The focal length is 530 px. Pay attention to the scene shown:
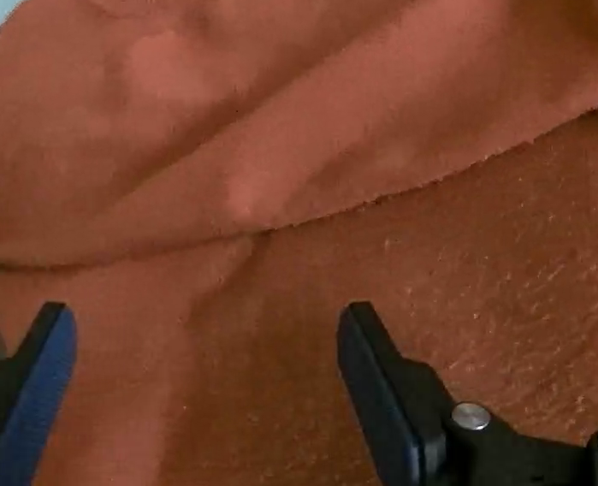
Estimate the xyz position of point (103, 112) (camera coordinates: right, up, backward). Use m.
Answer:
(-0.110, 0.073, -0.276)

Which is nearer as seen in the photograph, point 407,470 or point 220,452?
point 407,470

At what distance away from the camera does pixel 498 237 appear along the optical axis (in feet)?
0.471

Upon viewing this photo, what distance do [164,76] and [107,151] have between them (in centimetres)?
5.1

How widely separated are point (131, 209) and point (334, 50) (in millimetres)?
116

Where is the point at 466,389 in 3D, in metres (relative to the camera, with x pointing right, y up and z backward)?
(0.045, -0.039, -0.131)

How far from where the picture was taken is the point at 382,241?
0.172m

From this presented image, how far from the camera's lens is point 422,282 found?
0.515 feet

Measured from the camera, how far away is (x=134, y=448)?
0.600 feet

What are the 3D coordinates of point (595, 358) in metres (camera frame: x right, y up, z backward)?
(0.073, -0.030, -0.112)

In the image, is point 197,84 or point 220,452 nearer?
point 220,452

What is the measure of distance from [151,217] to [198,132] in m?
0.045

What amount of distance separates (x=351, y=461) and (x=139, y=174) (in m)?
0.165

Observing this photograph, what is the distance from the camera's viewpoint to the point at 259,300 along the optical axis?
0.188 meters

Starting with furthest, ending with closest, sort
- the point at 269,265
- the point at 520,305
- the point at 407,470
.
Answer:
the point at 269,265 → the point at 520,305 → the point at 407,470

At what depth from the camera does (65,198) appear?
0.259m

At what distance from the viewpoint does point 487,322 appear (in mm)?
137

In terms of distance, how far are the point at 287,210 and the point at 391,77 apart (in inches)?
2.46

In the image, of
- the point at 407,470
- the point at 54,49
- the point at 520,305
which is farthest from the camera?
the point at 54,49

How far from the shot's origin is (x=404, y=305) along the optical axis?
15.7 cm

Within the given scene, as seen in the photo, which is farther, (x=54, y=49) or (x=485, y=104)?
(x=54, y=49)

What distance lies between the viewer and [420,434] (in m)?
0.080

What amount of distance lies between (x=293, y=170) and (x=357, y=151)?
0.026 metres
